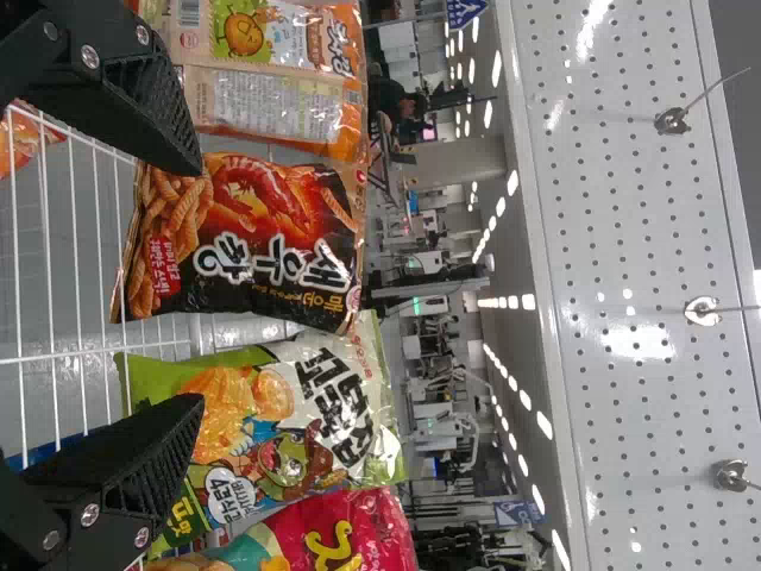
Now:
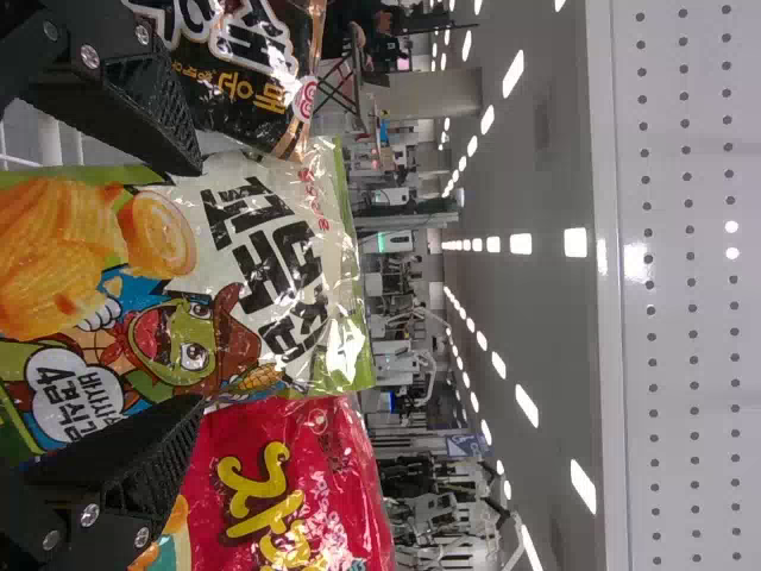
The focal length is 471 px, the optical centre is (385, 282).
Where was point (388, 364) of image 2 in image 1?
[430, 429]
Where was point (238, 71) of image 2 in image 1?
[314, 291]
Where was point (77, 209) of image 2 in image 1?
[229, 384]
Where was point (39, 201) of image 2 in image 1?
[210, 381]
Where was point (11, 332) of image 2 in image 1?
[197, 459]
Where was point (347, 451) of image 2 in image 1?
[390, 525]
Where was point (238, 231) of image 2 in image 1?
[317, 386]
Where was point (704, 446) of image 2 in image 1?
[639, 518]
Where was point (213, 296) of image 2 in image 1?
[304, 429]
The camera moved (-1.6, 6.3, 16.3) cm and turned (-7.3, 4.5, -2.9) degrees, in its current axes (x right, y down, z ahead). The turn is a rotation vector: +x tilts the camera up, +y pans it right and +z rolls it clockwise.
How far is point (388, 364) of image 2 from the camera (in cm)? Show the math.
Match in image 1: (430, 429)
Lens distortion: small
With the camera's turn undone = (430, 429) rotated by (7.3, -4.5, 2.9) degrees = (386, 366)
Parallax in x = 386 - 388 = -2 px, too small to triangulate
Depth by eye: about 687.3 cm
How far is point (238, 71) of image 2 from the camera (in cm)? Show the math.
Match in image 1: (314, 291)
Lens distortion: small
With the camera's turn undone = (314, 291) rotated by (7.3, -4.5, 2.9) degrees = (276, 226)
Parallax in y = 226 - 71 = 155 px
Pixels from centre = 226 - 282 = -56 px
Depth = (focal length * move down - pixels from centre * move ahead) / parallax = (471 * 6.3 - (-56) * 16.3) / 155 = (2967.3 - (-912.8)) / 155 = 3880.1 / 155 = 25.0 cm
